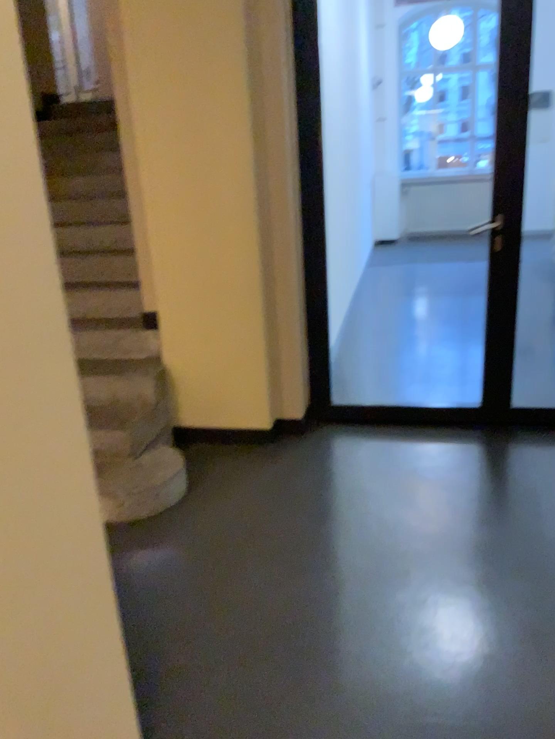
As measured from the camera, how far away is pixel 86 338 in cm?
338

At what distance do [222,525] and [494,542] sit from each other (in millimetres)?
1076

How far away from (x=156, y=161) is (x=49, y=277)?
2106mm

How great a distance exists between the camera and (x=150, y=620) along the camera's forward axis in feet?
6.68

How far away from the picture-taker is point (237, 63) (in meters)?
2.71

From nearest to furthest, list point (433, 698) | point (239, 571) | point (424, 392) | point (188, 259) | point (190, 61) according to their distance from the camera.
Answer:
point (433, 698) < point (239, 571) < point (190, 61) < point (188, 259) < point (424, 392)

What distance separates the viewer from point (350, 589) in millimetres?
2158

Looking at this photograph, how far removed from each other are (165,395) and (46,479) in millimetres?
2156

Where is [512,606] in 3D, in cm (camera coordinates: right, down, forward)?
(77, 80, 202)

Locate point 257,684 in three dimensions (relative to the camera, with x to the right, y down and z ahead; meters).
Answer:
(-0.05, 0.93, 1.79)

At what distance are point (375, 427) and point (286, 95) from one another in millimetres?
1757

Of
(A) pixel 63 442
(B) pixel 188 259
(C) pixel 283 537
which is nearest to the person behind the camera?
(A) pixel 63 442

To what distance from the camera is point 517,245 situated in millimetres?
3047

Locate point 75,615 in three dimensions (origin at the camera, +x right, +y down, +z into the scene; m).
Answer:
(-0.36, 0.46, 1.11)

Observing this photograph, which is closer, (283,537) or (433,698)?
(433,698)

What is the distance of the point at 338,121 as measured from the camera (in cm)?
306

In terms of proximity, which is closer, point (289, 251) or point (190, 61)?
point (190, 61)

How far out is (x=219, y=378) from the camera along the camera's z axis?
320 centimetres

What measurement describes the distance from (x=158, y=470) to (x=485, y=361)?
1741 millimetres

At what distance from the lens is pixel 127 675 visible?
173cm

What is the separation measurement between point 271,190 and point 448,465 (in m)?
1.56

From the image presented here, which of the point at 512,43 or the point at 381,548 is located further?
the point at 512,43

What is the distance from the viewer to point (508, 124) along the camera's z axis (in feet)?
9.33
